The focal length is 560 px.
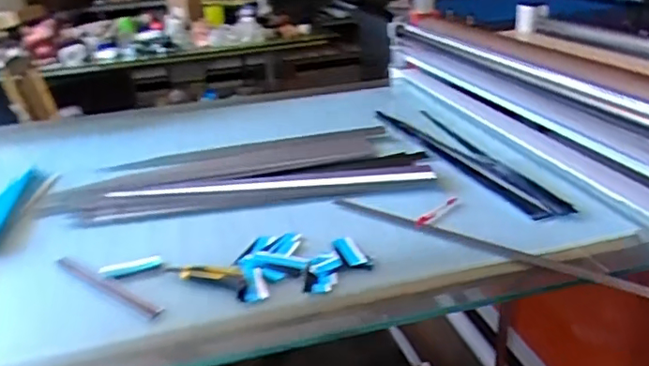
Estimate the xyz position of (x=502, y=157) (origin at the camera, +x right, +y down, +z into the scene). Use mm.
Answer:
(453, -66, 1439)

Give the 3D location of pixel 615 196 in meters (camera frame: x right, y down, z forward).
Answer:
(0.611, 0.029, 1.185)

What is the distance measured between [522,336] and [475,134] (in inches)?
22.92

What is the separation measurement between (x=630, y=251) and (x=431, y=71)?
1.296 m

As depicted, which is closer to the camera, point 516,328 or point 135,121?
point 516,328

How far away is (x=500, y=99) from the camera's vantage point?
5.598 feet

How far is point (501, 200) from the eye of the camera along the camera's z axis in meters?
1.204

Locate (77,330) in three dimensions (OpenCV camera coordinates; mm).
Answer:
(-377, 226, 863)

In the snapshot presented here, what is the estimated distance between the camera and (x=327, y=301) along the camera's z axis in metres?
0.901

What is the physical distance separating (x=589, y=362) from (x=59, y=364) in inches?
51.05

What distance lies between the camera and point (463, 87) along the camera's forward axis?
1948mm

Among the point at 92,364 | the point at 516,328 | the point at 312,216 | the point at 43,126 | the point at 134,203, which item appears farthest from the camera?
the point at 43,126

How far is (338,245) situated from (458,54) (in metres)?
1.210

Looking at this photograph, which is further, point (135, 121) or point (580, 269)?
point (135, 121)

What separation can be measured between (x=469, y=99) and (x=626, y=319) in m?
0.817

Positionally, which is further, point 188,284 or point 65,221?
point 65,221

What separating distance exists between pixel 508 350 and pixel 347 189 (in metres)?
0.664

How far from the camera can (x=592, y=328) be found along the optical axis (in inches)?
58.61

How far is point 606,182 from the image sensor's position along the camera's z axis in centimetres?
122.4

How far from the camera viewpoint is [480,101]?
182.1cm

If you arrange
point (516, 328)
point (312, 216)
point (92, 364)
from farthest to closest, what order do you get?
1. point (516, 328)
2. point (312, 216)
3. point (92, 364)

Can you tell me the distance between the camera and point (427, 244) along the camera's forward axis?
41.34 inches

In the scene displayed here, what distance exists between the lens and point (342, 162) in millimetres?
1465
